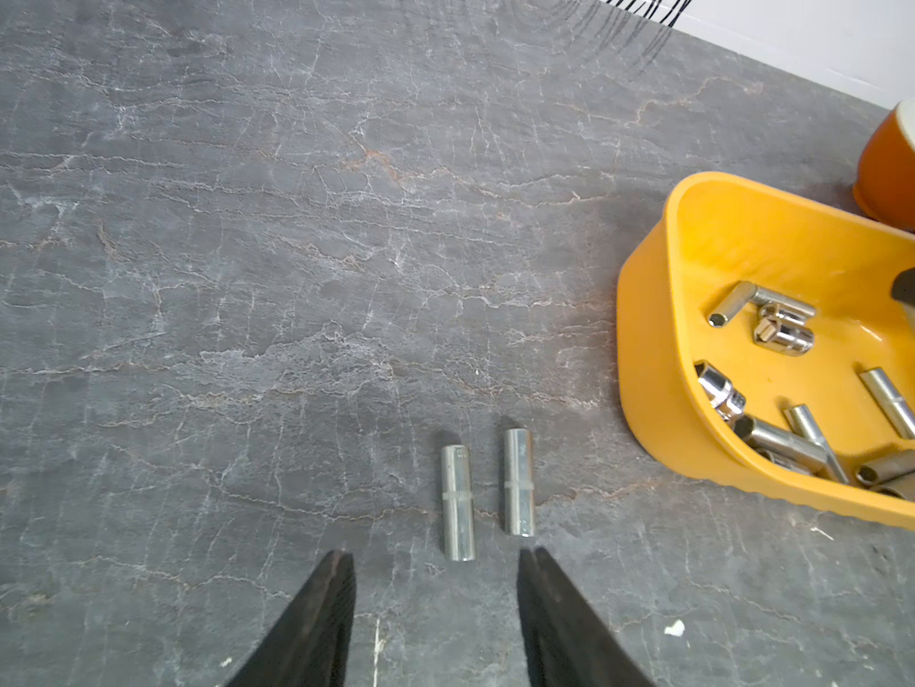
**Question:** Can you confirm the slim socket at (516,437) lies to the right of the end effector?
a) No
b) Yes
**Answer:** b)

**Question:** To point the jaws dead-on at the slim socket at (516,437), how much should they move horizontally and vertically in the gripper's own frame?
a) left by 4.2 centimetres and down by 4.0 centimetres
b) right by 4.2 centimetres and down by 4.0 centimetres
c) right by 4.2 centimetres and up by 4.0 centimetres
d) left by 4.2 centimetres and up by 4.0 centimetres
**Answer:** b)

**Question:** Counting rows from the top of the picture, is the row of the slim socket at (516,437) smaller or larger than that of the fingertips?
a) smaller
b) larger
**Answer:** a)

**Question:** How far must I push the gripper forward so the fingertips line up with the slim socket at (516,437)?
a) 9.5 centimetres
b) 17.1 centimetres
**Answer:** a)

